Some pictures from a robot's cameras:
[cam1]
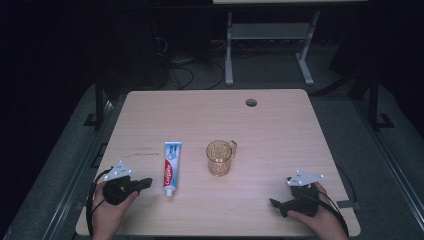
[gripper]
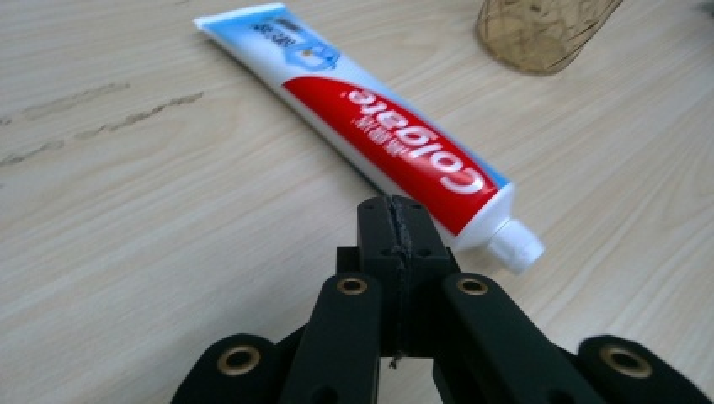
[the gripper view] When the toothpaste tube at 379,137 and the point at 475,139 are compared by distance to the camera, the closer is the toothpaste tube at 379,137.
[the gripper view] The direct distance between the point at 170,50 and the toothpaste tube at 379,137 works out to 14cm.
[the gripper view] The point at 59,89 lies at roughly 18cm from the camera.
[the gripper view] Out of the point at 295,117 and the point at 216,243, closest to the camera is the point at 216,243.
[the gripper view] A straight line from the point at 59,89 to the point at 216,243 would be 12cm long.
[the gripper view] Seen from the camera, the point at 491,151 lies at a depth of 20cm.
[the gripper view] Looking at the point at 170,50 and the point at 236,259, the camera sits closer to the point at 236,259.
